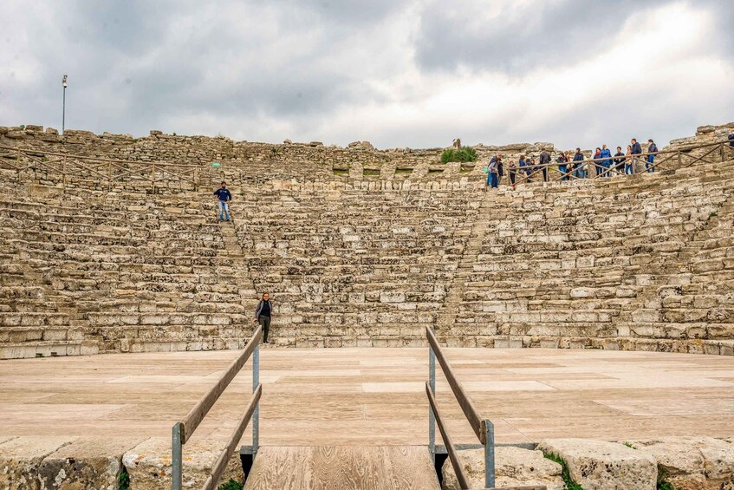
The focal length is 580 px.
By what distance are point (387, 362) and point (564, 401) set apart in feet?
13.0

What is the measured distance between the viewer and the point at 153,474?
124 inches

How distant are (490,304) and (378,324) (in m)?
2.42

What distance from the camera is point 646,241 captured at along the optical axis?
500 inches

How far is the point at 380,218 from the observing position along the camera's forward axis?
16.7 metres

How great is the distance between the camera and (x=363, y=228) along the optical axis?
1592 centimetres

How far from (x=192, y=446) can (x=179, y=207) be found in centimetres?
1448

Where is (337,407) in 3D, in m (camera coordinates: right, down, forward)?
(-0.26, 1.41, 5.00)

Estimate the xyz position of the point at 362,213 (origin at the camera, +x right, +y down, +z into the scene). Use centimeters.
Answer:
(-13, -93, 1709)

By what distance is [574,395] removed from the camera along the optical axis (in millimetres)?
5441

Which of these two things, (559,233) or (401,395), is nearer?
(401,395)

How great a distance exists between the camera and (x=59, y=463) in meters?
3.17

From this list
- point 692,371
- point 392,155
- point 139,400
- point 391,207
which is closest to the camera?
point 139,400

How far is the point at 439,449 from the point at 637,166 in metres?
17.3

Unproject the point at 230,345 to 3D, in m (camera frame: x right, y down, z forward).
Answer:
(-2.70, 2.00, 11.44)

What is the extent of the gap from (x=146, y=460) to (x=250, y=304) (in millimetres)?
9535

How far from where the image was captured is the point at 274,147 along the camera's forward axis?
102 feet

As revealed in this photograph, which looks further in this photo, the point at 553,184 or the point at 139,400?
the point at 553,184

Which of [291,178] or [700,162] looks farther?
[291,178]

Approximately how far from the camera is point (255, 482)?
3.15 m

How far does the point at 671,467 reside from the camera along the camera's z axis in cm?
318

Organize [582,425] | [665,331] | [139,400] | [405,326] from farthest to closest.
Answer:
[405,326] > [665,331] > [139,400] > [582,425]

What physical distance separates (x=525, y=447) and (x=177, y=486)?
223 cm
